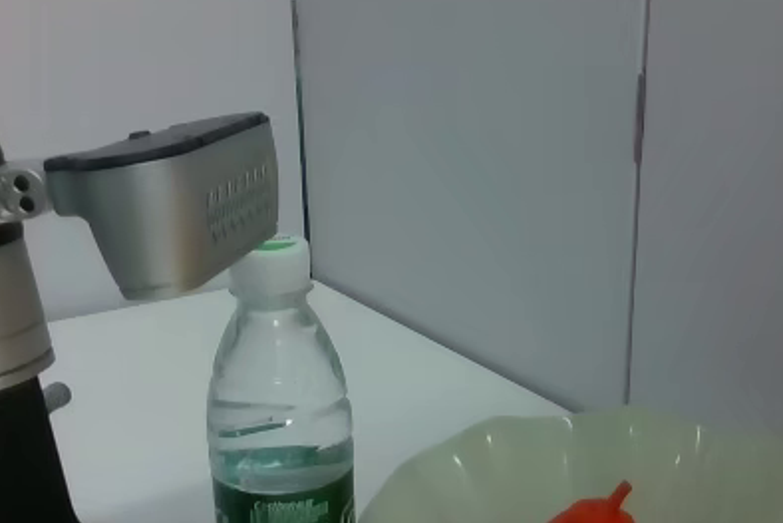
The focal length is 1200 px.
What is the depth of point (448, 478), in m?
0.571
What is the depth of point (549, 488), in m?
0.593
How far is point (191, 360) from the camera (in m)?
0.854
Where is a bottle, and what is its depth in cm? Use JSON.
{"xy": [281, 464], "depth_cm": 48.0}
